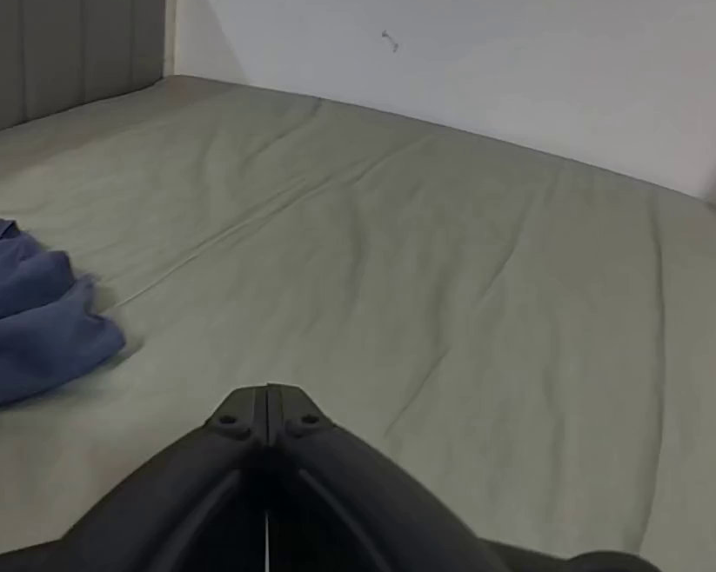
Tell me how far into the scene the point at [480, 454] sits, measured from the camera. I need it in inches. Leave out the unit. 14.4
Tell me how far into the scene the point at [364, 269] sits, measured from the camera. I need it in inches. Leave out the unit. 21.3
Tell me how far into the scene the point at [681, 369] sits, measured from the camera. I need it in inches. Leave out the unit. 18.8
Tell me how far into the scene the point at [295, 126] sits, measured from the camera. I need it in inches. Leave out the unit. 35.4
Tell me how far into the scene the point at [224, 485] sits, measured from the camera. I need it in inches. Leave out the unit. 3.2
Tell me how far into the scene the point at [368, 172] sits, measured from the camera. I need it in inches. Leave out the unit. 30.1
